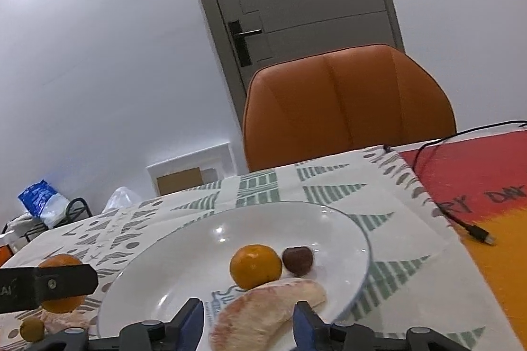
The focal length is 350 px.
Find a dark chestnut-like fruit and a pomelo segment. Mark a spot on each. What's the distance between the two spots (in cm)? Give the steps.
Dark chestnut-like fruit: at (298, 260), depth ≈ 26.9 cm
Pomelo segment: at (265, 320), depth ≈ 22.2 cm
Offset across the image ≈ 4.4 cm
Depth offset = 26.9 − 22.2 = 4.7 cm
Straight-line distance = √(offset across the image² + depth offset²) = √(4.4² + 4.7²) = 6.4 cm
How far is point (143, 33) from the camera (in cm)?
153.6
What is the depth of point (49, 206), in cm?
180.3
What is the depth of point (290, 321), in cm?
22.6
